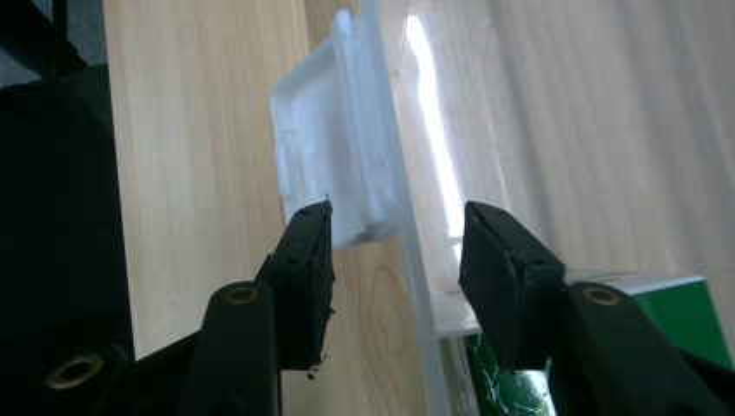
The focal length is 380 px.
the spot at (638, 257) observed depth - 19.1cm
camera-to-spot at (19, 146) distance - 23.3cm
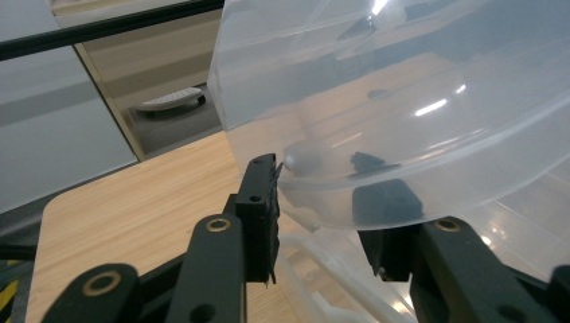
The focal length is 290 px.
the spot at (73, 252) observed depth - 33.1cm
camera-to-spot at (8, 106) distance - 104.9cm
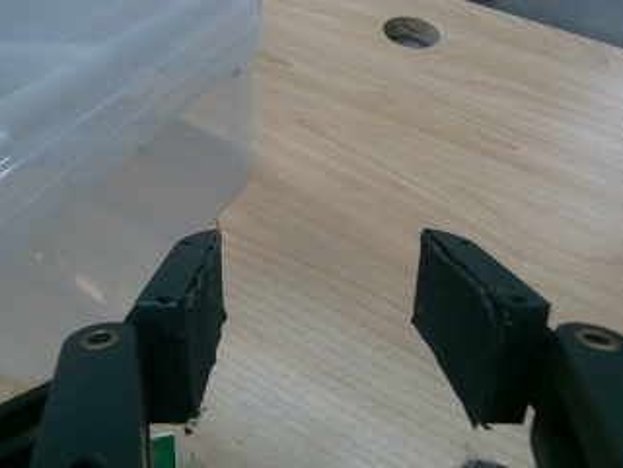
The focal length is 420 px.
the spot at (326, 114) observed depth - 30.1cm
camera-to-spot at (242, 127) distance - 22.0cm
